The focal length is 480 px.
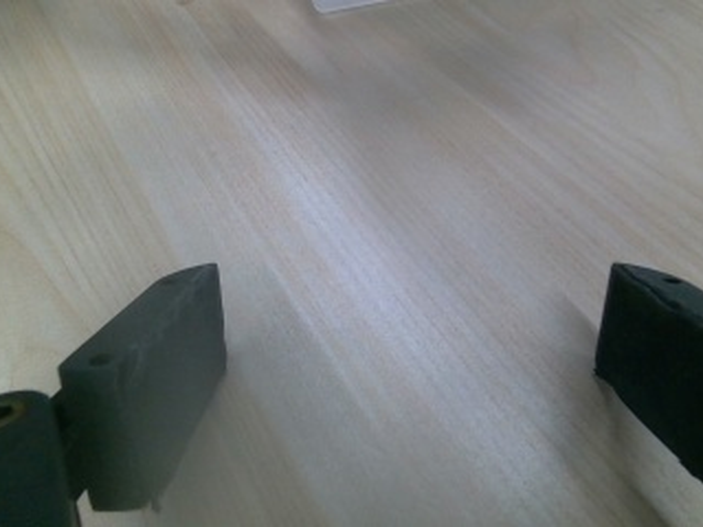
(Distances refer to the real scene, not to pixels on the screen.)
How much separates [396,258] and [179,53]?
0.099 m

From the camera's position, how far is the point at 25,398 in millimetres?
61

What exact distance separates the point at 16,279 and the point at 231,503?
0.242 ft

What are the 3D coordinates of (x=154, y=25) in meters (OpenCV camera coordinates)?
(-0.065, -0.079, 0.159)

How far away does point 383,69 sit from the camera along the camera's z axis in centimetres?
14.5

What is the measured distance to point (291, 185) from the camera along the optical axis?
124mm

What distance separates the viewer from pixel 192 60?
0.149 metres

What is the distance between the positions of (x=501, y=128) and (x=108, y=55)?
4.84 inches

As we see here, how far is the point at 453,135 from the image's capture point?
0.131 metres

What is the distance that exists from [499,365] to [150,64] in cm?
13.4

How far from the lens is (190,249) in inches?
4.56

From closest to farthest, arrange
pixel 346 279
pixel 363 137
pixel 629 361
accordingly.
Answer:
pixel 629 361 → pixel 346 279 → pixel 363 137

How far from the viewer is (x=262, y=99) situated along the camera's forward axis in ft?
0.458

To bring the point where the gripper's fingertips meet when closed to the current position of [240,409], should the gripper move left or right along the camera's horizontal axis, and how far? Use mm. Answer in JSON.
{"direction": "left", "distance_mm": 35}

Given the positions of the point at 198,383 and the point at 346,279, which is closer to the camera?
the point at 198,383

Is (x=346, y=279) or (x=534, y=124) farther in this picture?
(x=534, y=124)

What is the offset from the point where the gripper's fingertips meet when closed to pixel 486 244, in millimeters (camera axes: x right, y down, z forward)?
(20, -13, 2)

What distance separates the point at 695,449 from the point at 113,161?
0.140 meters

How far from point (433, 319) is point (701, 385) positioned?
0.170ft

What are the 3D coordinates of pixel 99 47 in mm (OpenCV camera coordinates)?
(-80, -69, 154)

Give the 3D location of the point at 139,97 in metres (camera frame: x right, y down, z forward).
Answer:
(-0.062, -0.049, 0.142)

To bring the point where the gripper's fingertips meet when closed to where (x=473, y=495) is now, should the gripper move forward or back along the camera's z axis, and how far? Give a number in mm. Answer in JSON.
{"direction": "back", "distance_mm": 24}

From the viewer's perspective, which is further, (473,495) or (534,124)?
(534,124)

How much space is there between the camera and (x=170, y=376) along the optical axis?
74 millimetres

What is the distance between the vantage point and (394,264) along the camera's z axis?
0.112m

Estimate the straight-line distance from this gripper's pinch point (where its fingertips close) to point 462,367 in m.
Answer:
0.021

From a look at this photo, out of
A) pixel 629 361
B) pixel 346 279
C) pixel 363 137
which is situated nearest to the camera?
pixel 629 361
